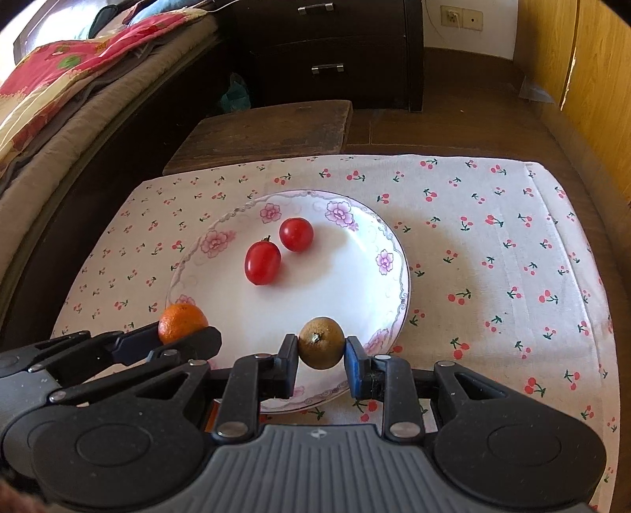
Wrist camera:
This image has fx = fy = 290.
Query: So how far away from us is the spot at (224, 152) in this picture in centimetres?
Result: The spot at (224, 152) sits about 37.6 cm away.
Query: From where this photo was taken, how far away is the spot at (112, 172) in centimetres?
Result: Roughly 38.4 cm.
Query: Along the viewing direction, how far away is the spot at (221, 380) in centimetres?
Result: Somewhere near 8.5 cm.
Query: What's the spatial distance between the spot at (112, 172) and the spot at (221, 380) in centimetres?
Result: Estimated: 48.0 cm.
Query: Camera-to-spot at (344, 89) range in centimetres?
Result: About 75.8 cm from the camera.
